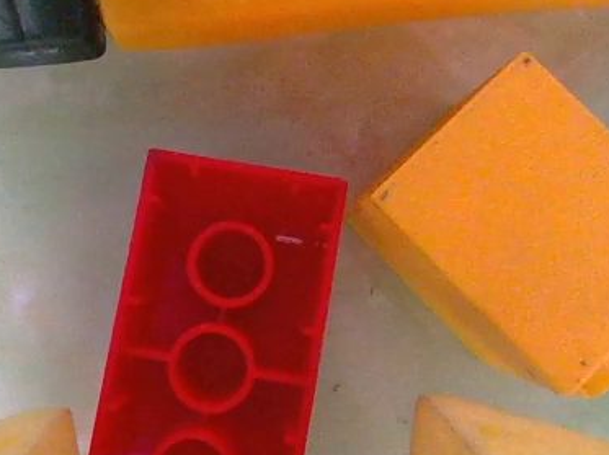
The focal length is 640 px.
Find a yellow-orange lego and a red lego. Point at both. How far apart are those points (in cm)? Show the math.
Yellow-orange lego: at (529, 227), depth ≈ 8.9 cm
Red lego: at (206, 398), depth ≈ 9.8 cm
Offset in the image plane ≈ 5.3 cm
Depth offset = 9.8 − 8.9 = 0.9 cm
Straight-line distance = √(offset in the image plane² + depth offset²) = √(5.3² + 0.9²) = 5.4 cm
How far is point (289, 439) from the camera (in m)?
0.094
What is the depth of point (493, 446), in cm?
7.3
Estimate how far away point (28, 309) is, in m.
0.120
